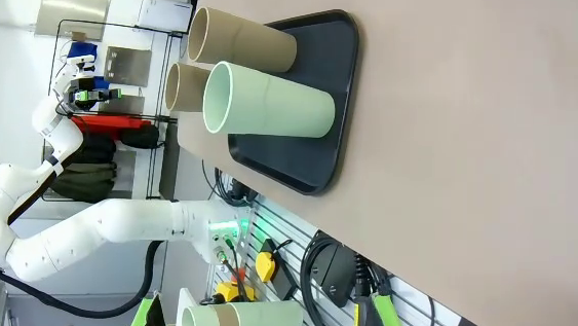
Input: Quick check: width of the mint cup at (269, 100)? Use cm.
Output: 7.5 cm
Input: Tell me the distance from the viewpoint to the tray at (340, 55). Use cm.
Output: 46.8 cm
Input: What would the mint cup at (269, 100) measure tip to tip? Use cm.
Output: 17.4 cm
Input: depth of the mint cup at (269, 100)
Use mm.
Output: 422 mm
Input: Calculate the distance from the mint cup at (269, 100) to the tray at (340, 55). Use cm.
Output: 13.5 cm
